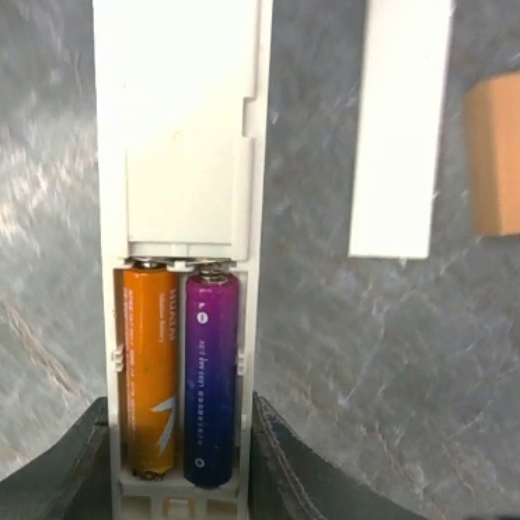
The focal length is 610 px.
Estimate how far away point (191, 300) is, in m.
0.114
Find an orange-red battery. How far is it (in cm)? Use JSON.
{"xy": [152, 281], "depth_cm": 11.3}
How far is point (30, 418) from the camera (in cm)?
24.2
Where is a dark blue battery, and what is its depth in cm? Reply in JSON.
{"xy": [213, 286], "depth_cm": 11.2}
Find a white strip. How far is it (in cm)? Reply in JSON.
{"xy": [407, 34], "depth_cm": 20.9}
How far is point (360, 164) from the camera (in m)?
0.217
